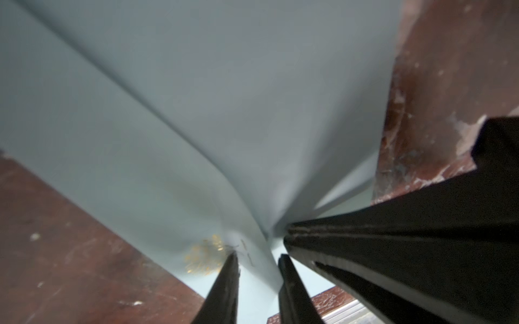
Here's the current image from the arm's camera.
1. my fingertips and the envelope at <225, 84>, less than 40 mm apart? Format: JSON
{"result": false}
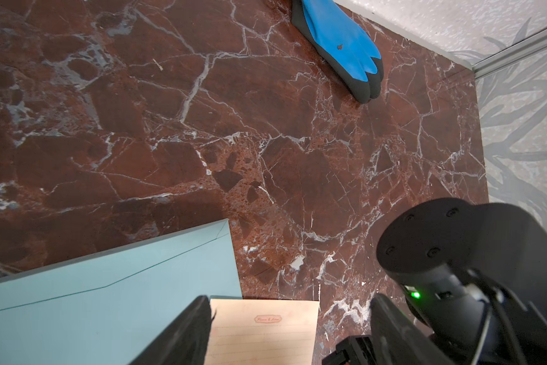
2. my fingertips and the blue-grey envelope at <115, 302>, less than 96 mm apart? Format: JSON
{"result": false}
